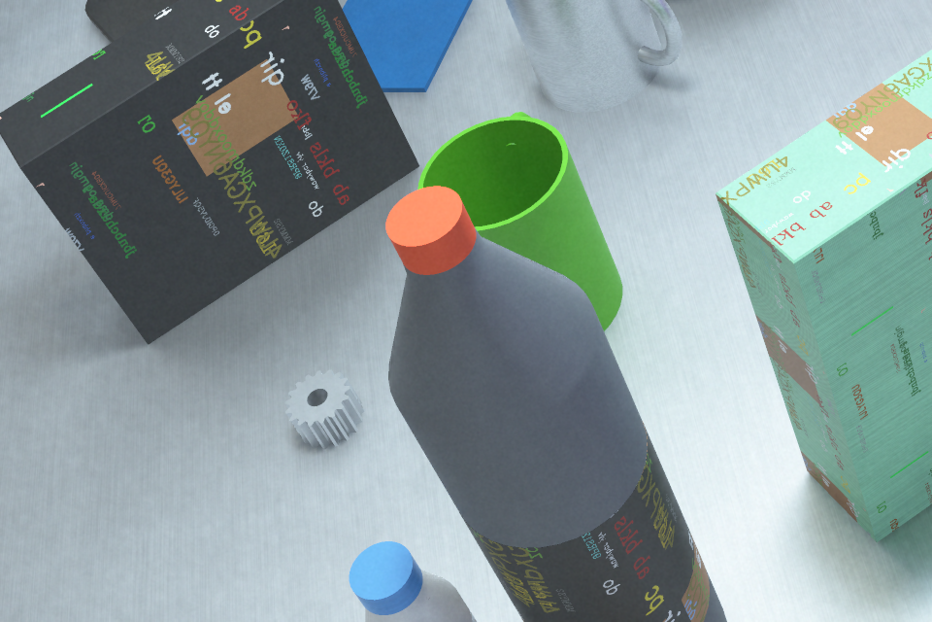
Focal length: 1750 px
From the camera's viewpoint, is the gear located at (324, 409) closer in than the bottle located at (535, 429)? No.
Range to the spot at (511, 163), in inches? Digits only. 39.5
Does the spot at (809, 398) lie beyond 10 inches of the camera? Yes.
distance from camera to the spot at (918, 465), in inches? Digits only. 32.8
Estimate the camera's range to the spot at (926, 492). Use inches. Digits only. 33.4
